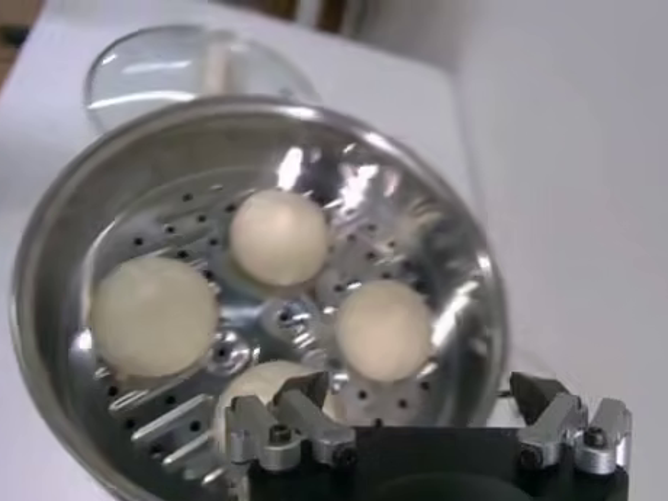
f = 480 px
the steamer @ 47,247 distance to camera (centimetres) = 27
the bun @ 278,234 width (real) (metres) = 0.07
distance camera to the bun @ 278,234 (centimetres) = 35
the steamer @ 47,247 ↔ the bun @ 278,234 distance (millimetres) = 138
